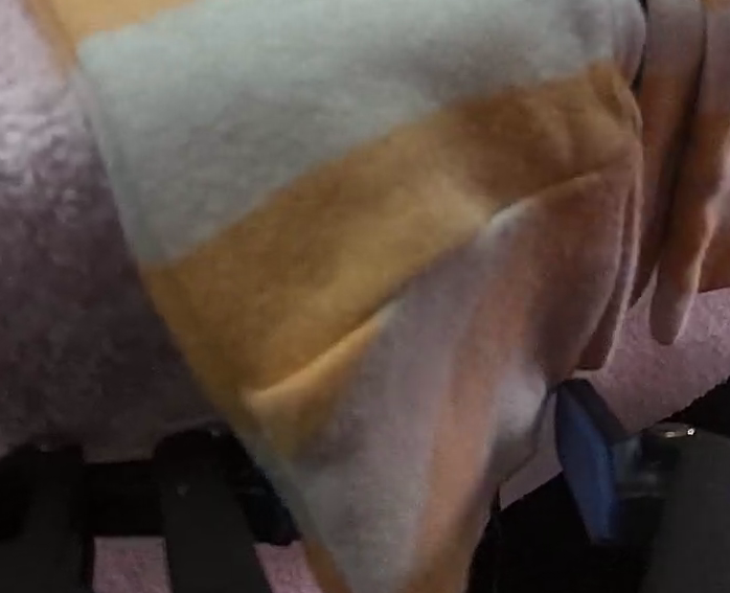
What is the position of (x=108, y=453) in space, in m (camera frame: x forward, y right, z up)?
(0.101, -0.035, -0.022)

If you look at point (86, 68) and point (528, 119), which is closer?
point (86, 68)

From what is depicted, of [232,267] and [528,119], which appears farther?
[528,119]

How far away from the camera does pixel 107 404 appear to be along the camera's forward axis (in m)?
0.096

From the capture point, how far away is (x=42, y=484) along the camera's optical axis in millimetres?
84

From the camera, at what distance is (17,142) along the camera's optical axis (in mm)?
77

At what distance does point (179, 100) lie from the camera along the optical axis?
8.2cm

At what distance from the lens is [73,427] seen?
0.094m

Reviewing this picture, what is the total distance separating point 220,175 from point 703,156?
0.126 m

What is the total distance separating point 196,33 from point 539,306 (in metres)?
0.070

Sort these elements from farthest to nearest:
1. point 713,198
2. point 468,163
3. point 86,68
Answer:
point 713,198 → point 468,163 → point 86,68

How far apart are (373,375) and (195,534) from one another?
0.032 m

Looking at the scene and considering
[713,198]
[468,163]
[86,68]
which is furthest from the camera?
[713,198]

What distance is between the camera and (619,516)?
95 millimetres

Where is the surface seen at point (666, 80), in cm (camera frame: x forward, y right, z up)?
(14.8, 6.2, 4.4)

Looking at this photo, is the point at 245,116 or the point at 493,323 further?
the point at 493,323

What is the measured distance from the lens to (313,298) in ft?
0.306

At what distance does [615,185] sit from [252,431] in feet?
0.239

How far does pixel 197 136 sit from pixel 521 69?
2.06 inches

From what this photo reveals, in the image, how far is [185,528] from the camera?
79mm

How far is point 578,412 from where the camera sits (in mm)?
120

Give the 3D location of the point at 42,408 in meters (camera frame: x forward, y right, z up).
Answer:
(0.090, -0.040, -0.014)

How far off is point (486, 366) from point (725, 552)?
0.054 meters
